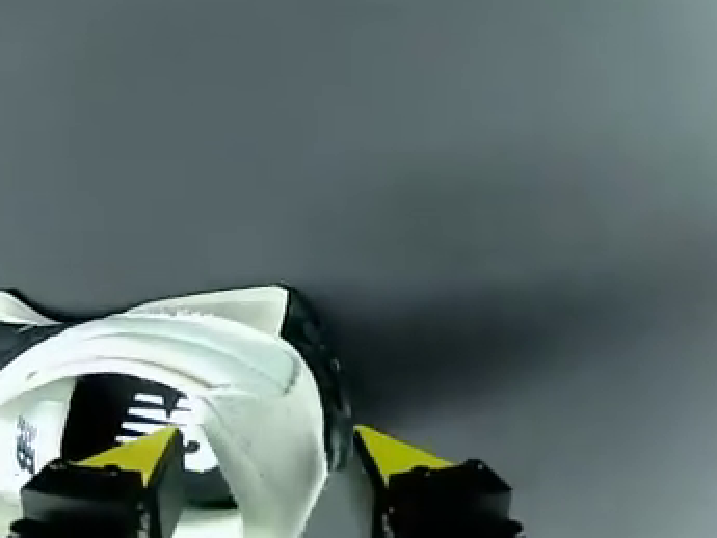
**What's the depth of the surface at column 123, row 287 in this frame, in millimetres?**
It's about 186 mm away.

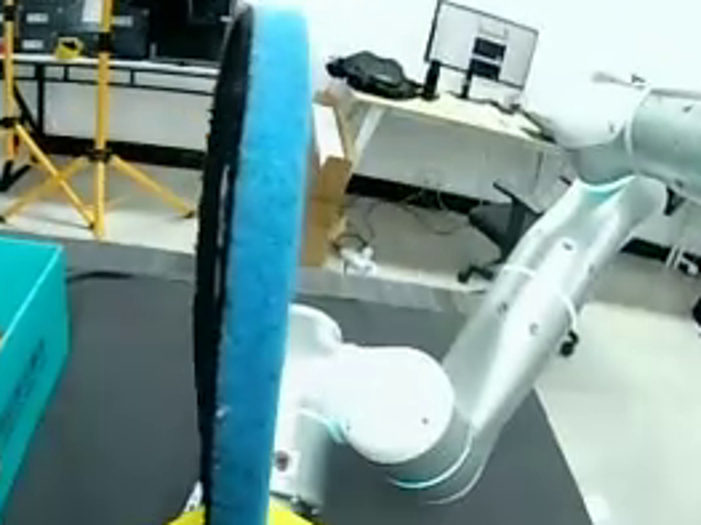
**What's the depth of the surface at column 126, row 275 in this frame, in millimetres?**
It's about 839 mm away.

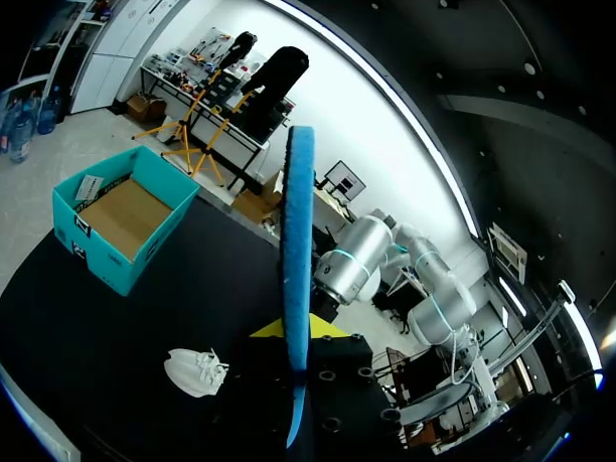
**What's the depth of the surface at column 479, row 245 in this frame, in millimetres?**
It's about 3689 mm away.

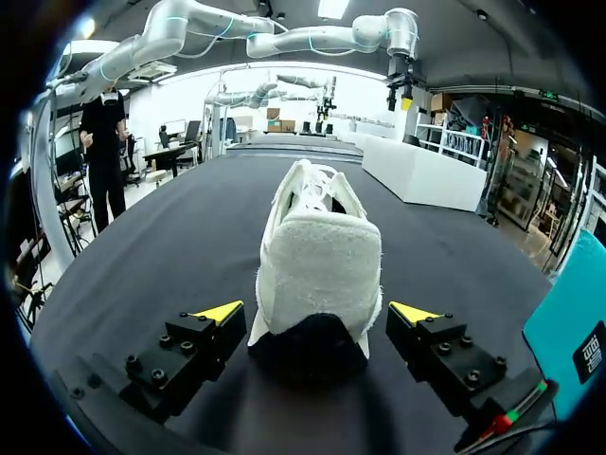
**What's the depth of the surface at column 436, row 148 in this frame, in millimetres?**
It's about 3647 mm away.

